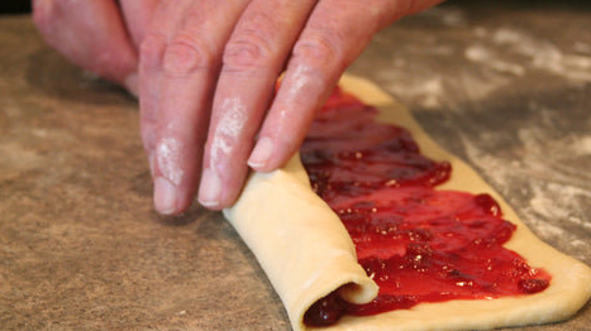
Where along the depth axis is the bread dough at pixel (333, 263), counting from the camera?
(1) 42.0 cm
(2) 11.8 cm
(3) 22.2 cm
(4) 79.3 cm
Answer: 1
